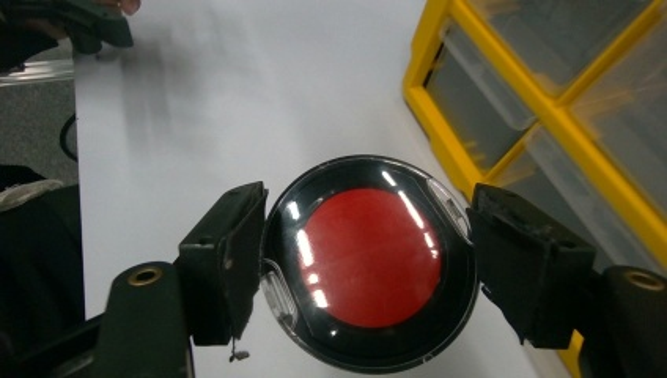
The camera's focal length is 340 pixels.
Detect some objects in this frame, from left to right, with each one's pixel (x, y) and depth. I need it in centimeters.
dark green cloth: [41, 290], 27.0 cm
yellow drawer organizer: [559, 104], 21.5 cm

